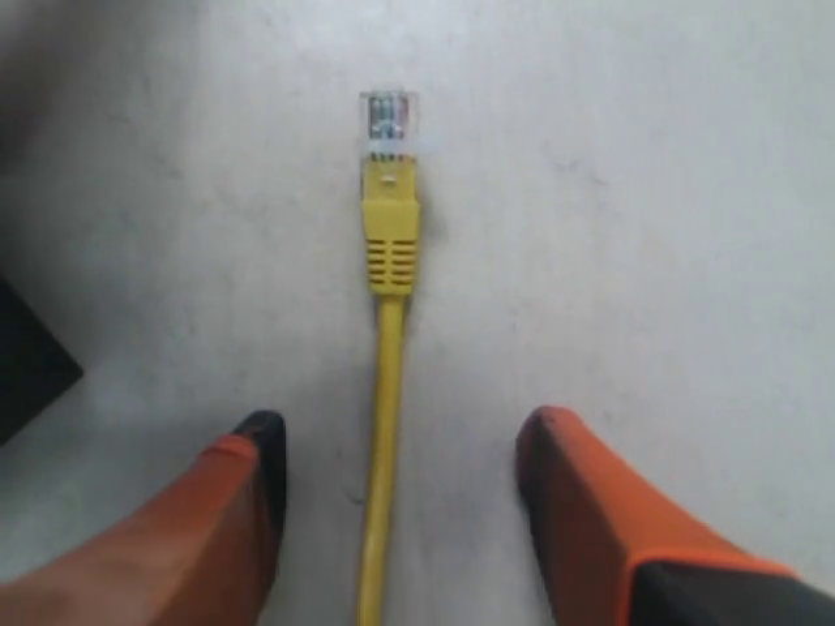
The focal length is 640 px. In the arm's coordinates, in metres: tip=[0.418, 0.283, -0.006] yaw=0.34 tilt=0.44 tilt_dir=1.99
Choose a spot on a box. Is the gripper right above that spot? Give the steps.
Box: at (26, 367)
Where the gripper would land: (413, 448)
Gap right in the picture ~ -0.072 m
Gap up in the picture ~ 0.016 m
Picture right, in the arm's axes = (cos(yaw), sin(yaw)) = (cos(0.34), sin(0.34)) = (0.943, 0.333)
Picture up, in the arm's axes = (-sin(yaw), cos(yaw)) = (-0.333, 0.943)
Move = gap right * picture right + gap up * picture up = -0.072 * (0.943, 0.333) + 0.016 * (-0.333, 0.943) = (-0.073, -0.009) m
Goal = tip + move = (0.418, 0.283) + (-0.073, -0.009) = (0.345, 0.274) m
Distance to move = sqrt((-0.073)**2 + (-0.009)**2) = 0.074 m
Lined up (within 0.02 m)? 0.074 >= 0.02, so no
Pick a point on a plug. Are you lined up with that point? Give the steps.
Plug: at (388, 120)
Where the gripper would land: (413, 448)
Gap right in the picture ~ -0.006 m
Gap up in the picture ~ 0.064 m
Picture right, in the arm's axes = (cos(yaw), sin(yaw)) = (cos(0.34), sin(0.34)) = (0.943, 0.333)
Picture up, in the arm's axes = (-sin(yaw), cos(yaw)) = (-0.333, 0.943)
Move = gap right * picture right + gap up * picture up = -0.006 * (0.943, 0.333) + 0.064 * (-0.333, 0.943) = (-0.027, 0.058) m
Goal = tip + move = (0.418, 0.283) + (-0.027, 0.058) = (0.391, 0.341) m
Distance to move = sqrt((-0.027)**2 + 0.058**2) = 0.064 m
Lined up (within 0.02 m)? 0.064 >= 0.02, so no
